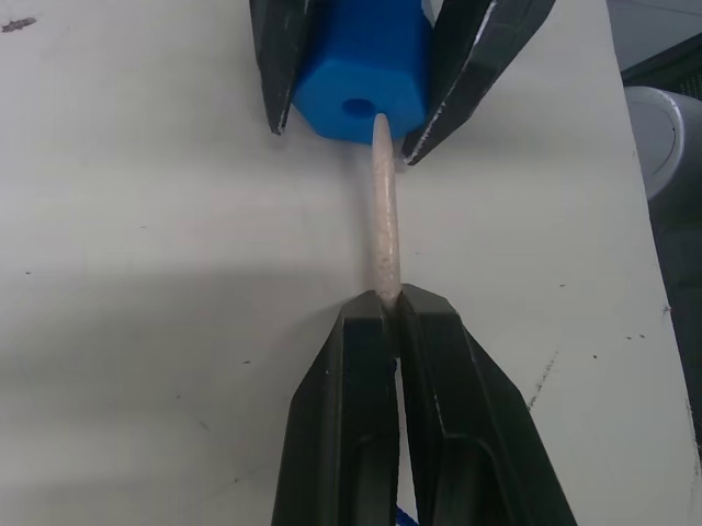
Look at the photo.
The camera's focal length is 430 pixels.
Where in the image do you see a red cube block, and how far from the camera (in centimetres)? not in frame
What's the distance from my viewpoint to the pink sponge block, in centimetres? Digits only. not in the image
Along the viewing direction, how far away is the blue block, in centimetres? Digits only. 8.4
